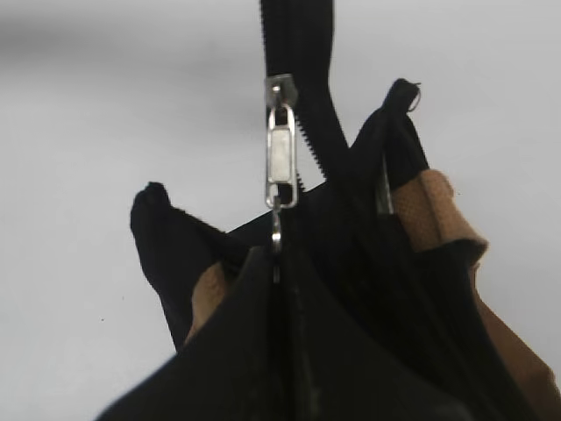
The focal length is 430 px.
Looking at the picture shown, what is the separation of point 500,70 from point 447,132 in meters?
0.079

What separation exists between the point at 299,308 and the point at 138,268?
24.9 centimetres

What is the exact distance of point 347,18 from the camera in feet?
1.266

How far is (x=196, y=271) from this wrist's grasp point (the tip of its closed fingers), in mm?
28

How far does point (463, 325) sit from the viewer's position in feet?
0.423

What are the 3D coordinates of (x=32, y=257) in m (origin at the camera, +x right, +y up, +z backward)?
(-0.178, -0.045, -0.310)

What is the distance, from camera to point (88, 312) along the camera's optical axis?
29.9 cm

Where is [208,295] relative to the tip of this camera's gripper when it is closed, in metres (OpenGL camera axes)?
(-0.021, -0.004, -0.006)

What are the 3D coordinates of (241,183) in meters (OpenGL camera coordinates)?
(-0.032, 0.008, -0.333)

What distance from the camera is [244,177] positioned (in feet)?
1.098

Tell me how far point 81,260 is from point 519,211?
1.081 feet

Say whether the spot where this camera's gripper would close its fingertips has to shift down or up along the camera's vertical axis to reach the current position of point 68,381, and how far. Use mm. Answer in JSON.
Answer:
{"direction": "down", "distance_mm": 97}

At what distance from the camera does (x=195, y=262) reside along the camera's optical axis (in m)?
0.133

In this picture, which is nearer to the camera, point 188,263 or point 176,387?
point 176,387

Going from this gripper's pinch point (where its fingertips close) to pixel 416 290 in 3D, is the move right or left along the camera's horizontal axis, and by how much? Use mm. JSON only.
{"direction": "right", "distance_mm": 43}

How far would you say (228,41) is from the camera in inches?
14.71

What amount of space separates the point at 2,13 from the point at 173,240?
0.363 metres

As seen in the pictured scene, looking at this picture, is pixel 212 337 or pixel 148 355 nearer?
pixel 212 337

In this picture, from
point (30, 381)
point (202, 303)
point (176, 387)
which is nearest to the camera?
point (176, 387)

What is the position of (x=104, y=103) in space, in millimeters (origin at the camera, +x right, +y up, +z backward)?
(-144, 74, -351)

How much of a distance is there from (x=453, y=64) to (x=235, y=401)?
0.380 m

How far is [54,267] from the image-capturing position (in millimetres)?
308

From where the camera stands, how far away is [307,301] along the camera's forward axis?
0.090m

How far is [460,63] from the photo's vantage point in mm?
376

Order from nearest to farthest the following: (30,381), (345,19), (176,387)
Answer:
(176,387)
(30,381)
(345,19)

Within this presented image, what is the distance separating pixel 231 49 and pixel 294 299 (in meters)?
0.320

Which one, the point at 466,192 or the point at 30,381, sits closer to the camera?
the point at 30,381
